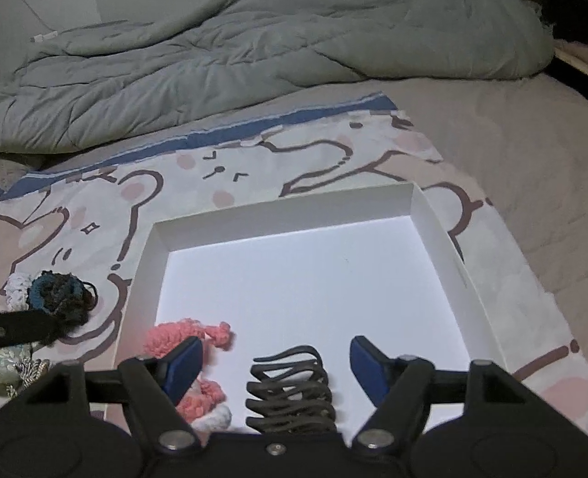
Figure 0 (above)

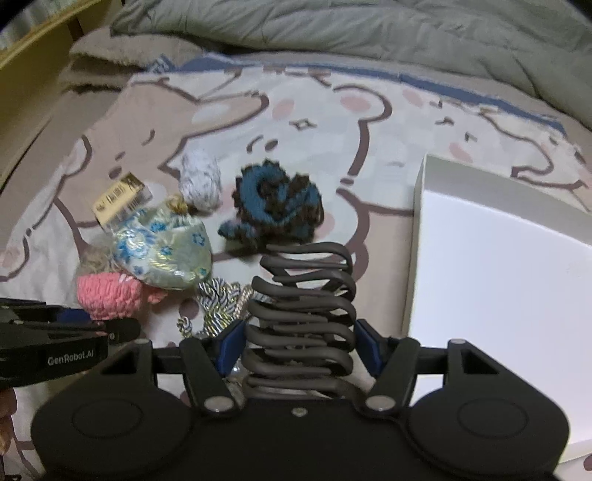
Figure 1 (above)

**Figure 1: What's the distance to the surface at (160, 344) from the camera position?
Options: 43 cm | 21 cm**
21 cm

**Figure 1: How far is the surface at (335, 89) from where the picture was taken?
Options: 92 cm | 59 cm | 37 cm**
37 cm

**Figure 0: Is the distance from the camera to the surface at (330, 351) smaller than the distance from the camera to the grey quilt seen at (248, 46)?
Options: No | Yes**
Yes

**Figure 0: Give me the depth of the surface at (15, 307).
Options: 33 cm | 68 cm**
33 cm

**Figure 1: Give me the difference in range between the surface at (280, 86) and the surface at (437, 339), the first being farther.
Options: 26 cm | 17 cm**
17 cm

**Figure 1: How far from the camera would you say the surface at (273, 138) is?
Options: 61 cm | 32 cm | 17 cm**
32 cm

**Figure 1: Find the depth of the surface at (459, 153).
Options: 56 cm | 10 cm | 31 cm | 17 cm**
31 cm

